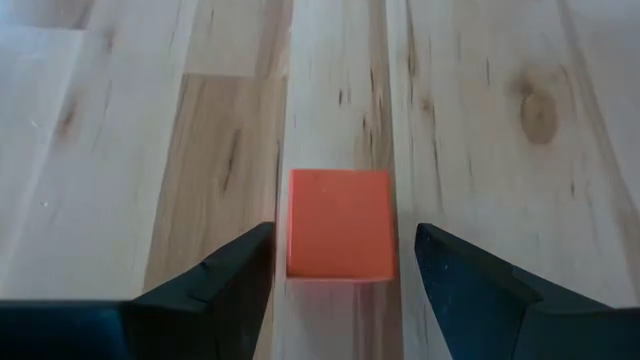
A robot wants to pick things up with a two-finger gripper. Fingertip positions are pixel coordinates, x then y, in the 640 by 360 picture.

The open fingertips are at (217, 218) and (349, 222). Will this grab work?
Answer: No

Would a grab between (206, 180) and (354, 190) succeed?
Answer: No

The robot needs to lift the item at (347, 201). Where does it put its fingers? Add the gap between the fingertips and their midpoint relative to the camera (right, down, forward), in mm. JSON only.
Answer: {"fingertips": [[253, 234], [406, 236]], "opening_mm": 52, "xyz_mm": [3, 18, 110]}

